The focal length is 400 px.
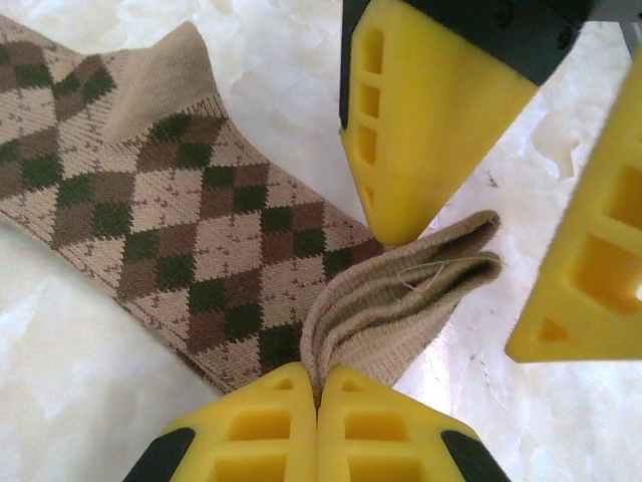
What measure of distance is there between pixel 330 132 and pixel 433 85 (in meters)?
0.09

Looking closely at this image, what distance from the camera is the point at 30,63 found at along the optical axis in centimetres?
15.8

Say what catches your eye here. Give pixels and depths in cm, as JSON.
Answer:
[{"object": "brown-tan argyle sock", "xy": [181, 221], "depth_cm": 14.0}]

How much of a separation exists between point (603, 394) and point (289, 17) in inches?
9.09

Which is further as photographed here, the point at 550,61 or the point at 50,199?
the point at 50,199

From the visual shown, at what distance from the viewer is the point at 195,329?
125 mm

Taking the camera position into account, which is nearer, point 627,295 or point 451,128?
point 627,295

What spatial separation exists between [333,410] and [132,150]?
0.12 metres

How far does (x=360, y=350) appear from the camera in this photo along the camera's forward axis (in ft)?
0.39

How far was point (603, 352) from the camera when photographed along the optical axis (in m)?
0.06

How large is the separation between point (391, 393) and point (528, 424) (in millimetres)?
97

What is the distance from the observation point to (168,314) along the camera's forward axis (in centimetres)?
12.6

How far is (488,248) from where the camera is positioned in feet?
0.57

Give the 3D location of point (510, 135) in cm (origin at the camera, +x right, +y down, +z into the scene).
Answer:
(10.5, -5.8, 20.9)

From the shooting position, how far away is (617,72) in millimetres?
258

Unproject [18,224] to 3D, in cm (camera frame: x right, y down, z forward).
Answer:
(-9.9, -0.7, 13.1)

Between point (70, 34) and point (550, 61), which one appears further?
point (70, 34)

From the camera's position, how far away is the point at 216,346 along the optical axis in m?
0.12
